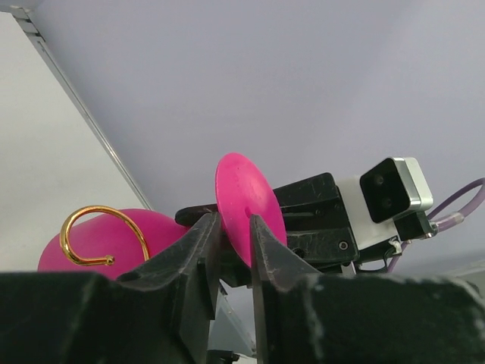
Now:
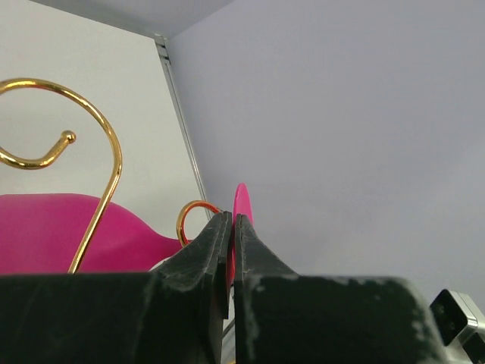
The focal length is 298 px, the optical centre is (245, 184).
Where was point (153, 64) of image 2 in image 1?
[21, 45]
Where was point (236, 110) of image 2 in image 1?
[138, 80]
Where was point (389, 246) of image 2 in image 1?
hidden
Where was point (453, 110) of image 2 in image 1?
[346, 39]
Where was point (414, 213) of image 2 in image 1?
[333, 145]
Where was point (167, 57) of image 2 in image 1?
[37, 33]
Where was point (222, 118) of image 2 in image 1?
[125, 93]
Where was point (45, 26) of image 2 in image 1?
out of view
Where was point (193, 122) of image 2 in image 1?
[94, 103]
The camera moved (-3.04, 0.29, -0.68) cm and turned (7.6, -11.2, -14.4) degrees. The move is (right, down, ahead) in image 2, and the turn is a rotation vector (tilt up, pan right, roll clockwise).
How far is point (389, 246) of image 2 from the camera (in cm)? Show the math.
Same point in image 1: hidden, so can't triangulate
Estimated depth ≈ 65.4 cm
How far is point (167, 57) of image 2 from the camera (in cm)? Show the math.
Same point in image 1: (37, 33)
Lens distortion: small
Without the rotation = (37, 33) rotated by (-7.6, 11.2, 14.4) degrees = (154, 58)
Shift in x = 154 − 167 = -13 px
Pixels from centre = 154 − 245 = -91 px
Depth = (focal length × move right − pixels from centre × move ahead) / shift = (298 × (-3.04) − (-91) × (-0.68)) / (-13) = (-905.92 − 61.88) / (-13) = -967.8 / (-13) = 74.4 cm
